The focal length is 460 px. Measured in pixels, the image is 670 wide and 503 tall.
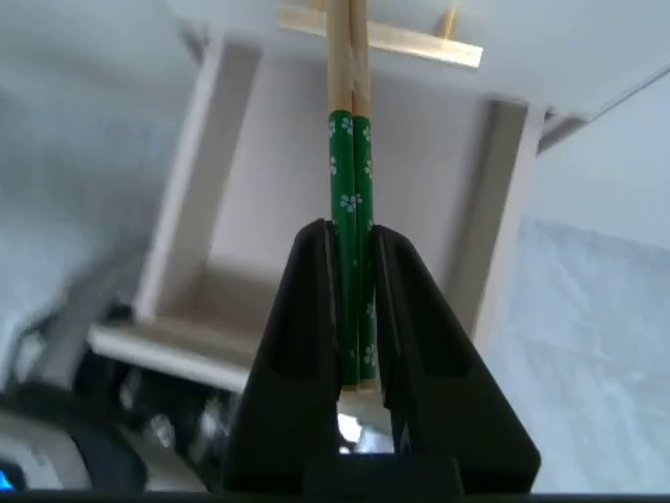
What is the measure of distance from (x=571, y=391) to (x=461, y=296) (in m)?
0.618

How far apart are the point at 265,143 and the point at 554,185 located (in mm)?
439

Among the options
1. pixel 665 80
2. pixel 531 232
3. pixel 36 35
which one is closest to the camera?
pixel 665 80

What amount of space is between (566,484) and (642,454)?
16.9cm

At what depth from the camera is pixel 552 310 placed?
0.976 meters

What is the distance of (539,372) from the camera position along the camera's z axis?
98.0 cm

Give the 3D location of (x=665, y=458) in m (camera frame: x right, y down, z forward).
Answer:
(0.690, 0.434, 0.976)

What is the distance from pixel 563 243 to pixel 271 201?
2.194 ft

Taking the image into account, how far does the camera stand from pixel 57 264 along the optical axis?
1.012m

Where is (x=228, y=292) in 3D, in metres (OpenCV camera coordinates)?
(-0.142, 0.055, 0.604)

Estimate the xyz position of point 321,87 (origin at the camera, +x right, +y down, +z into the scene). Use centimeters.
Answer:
(-1.8, -22.2, 61.6)

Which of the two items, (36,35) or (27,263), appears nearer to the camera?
(36,35)

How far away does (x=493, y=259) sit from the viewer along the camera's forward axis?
45.7 cm

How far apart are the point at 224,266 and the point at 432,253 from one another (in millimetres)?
273

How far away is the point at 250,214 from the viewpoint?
0.610 m

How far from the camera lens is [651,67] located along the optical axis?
35.7 centimetres

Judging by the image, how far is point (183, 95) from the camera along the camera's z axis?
0.618 m

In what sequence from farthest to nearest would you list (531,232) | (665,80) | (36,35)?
1. (531,232)
2. (36,35)
3. (665,80)

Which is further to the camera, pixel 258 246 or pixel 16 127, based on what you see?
pixel 16 127

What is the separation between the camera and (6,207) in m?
1.013

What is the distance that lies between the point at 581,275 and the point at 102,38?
94.9 centimetres

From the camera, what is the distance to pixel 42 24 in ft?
1.584

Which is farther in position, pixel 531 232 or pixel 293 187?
pixel 531 232
